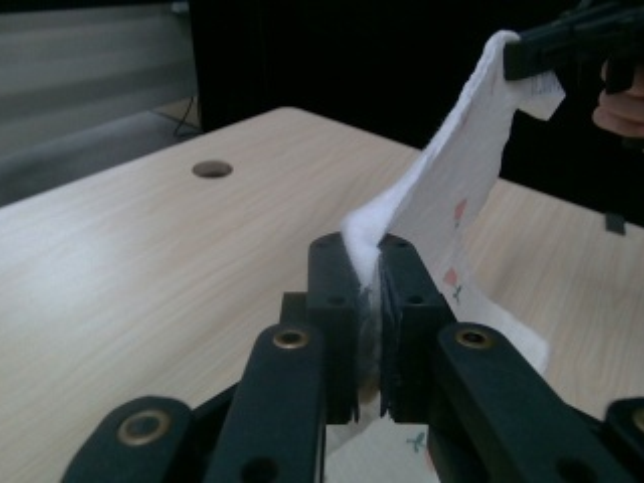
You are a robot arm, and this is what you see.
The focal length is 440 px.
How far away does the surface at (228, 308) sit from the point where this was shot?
34.8cm
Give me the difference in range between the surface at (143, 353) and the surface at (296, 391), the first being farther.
24.5cm
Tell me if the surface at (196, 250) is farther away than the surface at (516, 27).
Nope
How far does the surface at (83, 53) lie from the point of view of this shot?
138.5cm
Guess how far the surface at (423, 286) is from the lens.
8.3cm
